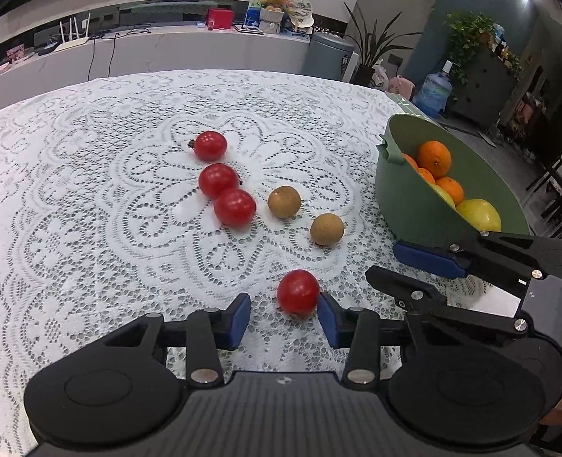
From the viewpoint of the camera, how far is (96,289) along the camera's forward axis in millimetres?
148

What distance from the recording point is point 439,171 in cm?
27.4

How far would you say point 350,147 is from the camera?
33.6cm

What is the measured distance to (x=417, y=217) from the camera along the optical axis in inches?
7.55

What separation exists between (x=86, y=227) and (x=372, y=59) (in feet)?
6.840

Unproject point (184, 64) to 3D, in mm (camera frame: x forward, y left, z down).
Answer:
(1199, 530, -903)

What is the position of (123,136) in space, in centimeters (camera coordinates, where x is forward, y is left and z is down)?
(25.4, 18.1, -10.6)

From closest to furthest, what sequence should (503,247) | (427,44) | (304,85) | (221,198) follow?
(503,247)
(221,198)
(304,85)
(427,44)

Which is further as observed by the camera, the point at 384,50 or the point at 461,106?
the point at 461,106

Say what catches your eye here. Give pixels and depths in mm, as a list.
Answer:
- green bowl (404,207): 201 mm

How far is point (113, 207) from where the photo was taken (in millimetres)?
192

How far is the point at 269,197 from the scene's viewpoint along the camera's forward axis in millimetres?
217

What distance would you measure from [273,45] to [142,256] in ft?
5.116

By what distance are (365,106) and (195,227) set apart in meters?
0.426

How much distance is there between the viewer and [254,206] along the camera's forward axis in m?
0.203

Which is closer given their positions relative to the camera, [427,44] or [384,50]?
[384,50]

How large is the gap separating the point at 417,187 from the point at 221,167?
15.5 cm

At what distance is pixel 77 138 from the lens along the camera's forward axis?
237mm
